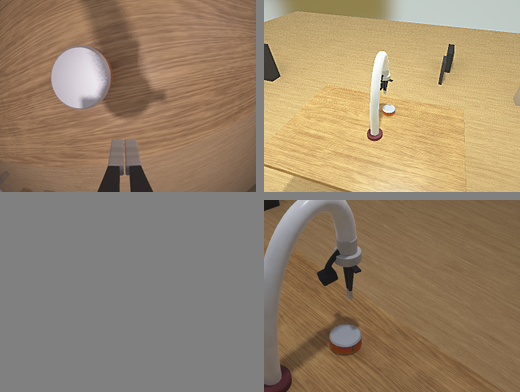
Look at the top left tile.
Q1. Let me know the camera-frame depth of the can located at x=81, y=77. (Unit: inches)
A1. It's roughly 5.5 inches from the lens.

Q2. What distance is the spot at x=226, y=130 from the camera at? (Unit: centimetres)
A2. Its depth is about 98.4 centimetres.

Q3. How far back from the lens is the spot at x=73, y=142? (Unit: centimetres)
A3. The depth is 19.9 centimetres.

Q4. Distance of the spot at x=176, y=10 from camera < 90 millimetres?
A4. No

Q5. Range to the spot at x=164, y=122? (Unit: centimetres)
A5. It's about 19.5 centimetres away.

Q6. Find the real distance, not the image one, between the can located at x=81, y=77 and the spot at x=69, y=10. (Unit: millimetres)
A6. roughly 124 millimetres

